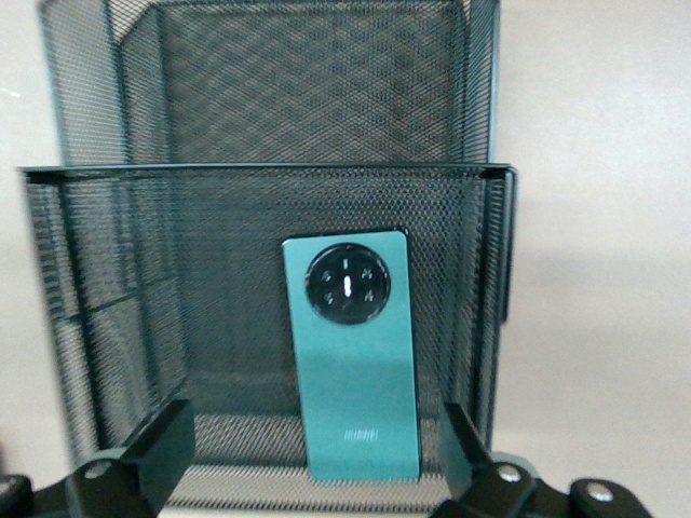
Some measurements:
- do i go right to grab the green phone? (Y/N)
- Y.
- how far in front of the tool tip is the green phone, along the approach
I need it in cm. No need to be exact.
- 8 cm.
